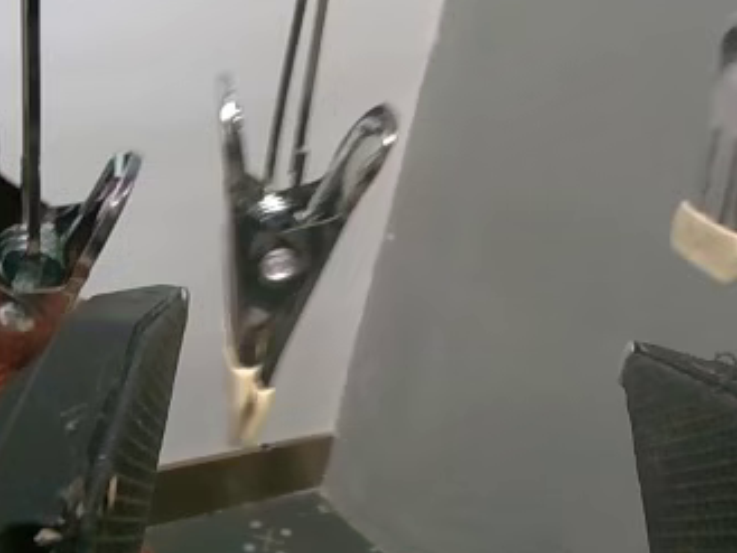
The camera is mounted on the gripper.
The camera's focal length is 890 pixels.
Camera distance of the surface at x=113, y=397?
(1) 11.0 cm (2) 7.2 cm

(2)

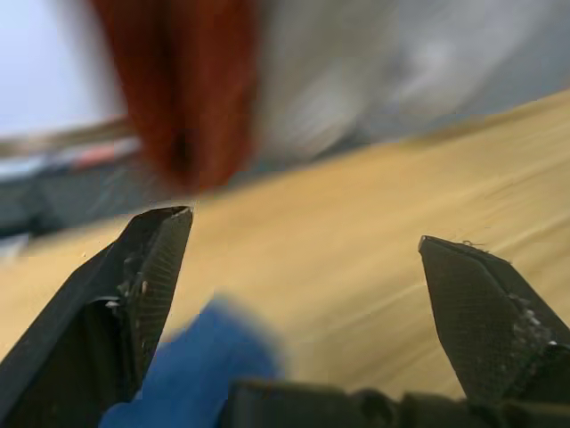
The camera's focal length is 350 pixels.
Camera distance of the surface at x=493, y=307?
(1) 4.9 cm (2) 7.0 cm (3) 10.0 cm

(2)

